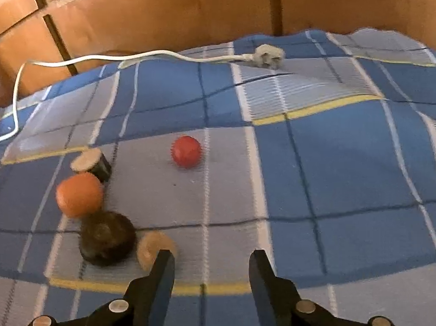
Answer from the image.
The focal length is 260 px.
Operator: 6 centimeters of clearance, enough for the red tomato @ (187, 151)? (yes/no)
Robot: yes
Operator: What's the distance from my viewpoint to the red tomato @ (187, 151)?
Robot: ~21.1 centimeters
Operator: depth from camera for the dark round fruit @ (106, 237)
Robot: ~16.7 centimeters
